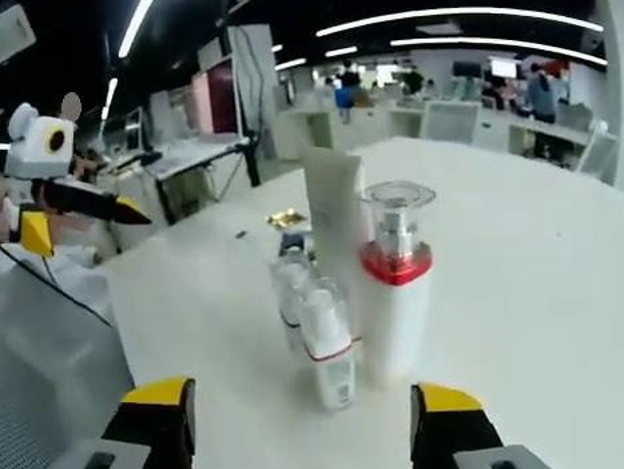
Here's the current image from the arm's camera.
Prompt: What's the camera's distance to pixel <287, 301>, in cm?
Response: Approximately 18.2 centimetres

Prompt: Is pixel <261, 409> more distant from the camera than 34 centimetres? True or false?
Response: False

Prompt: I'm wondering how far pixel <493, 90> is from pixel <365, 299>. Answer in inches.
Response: Approximately 180.6 inches

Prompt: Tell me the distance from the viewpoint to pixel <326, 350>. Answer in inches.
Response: Approximately 6.2 inches

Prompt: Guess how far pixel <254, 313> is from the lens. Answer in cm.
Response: Approximately 31.7 centimetres

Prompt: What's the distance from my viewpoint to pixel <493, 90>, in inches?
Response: Approximately 123.8 inches

